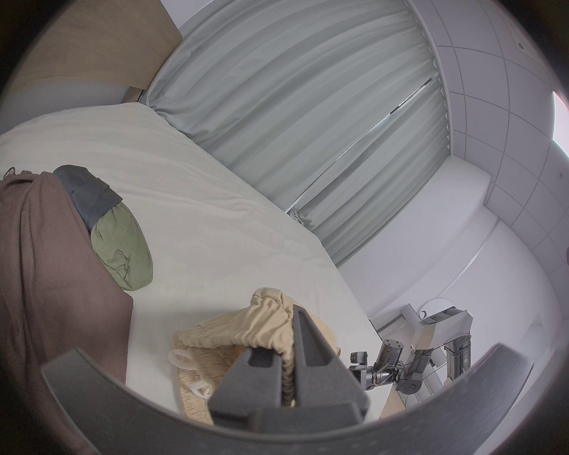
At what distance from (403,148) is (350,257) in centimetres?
158.8

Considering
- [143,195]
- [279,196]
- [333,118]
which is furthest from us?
[279,196]

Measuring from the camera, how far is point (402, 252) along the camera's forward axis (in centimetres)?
176.0

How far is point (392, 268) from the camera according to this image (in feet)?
5.87

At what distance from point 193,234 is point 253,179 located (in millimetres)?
910

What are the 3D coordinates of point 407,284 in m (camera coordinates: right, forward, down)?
(1.657, 1.644, 0.763)

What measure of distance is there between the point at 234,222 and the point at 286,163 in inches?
31.10

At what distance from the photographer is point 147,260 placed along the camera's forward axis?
0.20 meters

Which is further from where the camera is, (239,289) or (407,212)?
(407,212)

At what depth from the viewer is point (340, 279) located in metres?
1.17

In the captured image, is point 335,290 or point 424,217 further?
point 424,217

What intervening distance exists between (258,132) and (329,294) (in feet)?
3.63

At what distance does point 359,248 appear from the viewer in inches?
83.29

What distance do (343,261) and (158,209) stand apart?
2298mm

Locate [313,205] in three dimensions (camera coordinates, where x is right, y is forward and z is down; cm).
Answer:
(28.1, 146.9, -21.6)

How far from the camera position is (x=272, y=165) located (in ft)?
3.73

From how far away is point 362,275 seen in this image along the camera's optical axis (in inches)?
77.83

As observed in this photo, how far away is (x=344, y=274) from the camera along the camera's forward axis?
83.36 inches

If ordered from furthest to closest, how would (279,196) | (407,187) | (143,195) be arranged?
(407,187) > (279,196) > (143,195)

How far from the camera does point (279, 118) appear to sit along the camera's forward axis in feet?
3.02

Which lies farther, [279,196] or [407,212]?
[407,212]

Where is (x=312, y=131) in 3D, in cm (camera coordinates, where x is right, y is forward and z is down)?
(21.3, 103.0, -72.4)

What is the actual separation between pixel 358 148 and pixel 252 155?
92.3cm
